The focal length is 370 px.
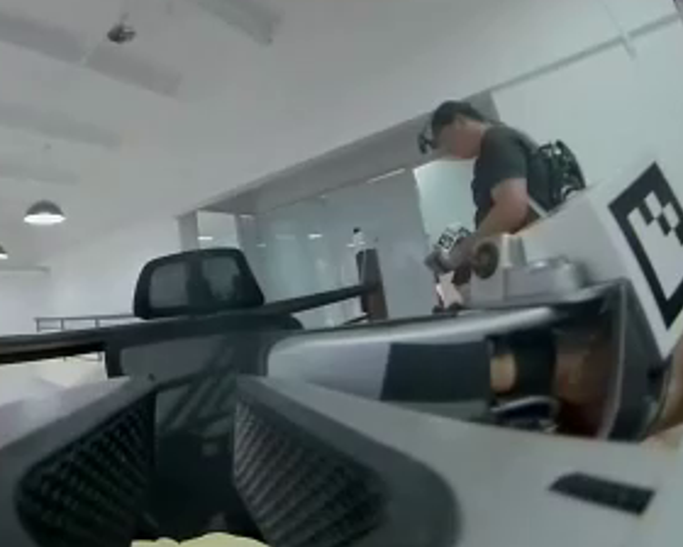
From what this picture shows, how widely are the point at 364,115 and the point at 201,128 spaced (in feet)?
6.61

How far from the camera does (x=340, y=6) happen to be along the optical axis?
2.95 m

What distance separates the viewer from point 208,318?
94.6cm

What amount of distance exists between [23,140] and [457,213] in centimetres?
587.0

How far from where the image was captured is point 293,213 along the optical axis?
5.69 m

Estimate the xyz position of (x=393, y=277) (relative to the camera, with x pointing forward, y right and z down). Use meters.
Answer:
(5.242, 0.702, 0.053)

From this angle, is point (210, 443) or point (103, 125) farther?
point (103, 125)

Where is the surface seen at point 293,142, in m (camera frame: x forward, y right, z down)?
(3.390, -0.405, -1.237)

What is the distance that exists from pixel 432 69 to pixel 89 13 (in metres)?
3.09

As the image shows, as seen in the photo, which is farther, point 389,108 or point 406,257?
point 406,257

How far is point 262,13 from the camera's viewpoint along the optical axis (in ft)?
9.90

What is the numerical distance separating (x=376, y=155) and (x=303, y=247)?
70.83 inches

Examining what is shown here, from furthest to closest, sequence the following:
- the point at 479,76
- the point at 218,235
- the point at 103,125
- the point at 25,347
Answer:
the point at 218,235, the point at 103,125, the point at 479,76, the point at 25,347

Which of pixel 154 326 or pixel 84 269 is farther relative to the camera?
pixel 84 269

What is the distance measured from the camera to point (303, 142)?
334.3 cm

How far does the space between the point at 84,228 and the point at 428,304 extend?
5.54 metres

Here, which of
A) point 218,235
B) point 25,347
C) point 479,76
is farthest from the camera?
point 218,235

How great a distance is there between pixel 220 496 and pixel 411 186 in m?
4.64

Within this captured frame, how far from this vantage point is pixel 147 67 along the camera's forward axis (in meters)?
3.29

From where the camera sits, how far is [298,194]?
5394 mm

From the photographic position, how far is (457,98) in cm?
272.7

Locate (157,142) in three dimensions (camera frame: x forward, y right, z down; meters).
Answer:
(4.151, -2.331, -1.688)

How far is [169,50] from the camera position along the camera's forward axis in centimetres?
312.1
